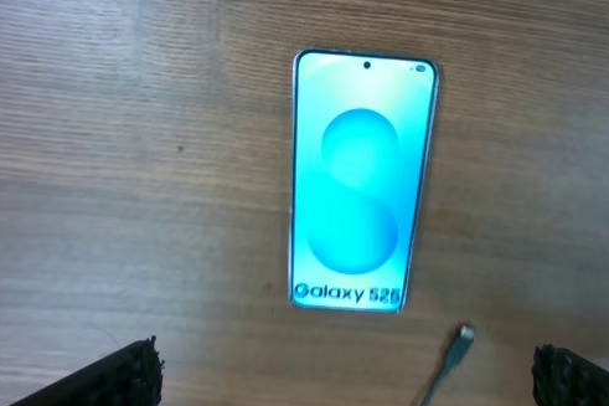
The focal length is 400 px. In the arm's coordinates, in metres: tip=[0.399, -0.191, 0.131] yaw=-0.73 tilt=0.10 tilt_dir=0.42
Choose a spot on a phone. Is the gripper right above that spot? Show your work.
Phone: pixel (364, 93)
Spot straight below the gripper: (343, 200)
Error right in the picture ≈ 0.009 m
Error up in the picture ≈ 0.055 m
Picture right, in the arm's axes = (cos(yaw), sin(yaw)) = (cos(-0.73), sin(-0.73)) = (0.745, -0.667)
Picture up, in the arm's axes = (-sin(yaw), cos(yaw)) = (0.667, 0.745)
Move = error right × picture right + error up × picture up = 0.009 × (0.745, -0.667) + 0.055 × (0.667, 0.745) = (0.043, 0.035) m
Target = tip + move = (0.399, -0.191) + (0.043, 0.035) = (0.442, -0.156) m
Distance to move = √(0.043² + 0.035²) = 0.055 m
Lined up (within 0.02 m)? 0.055 ≥ 0.02, so no
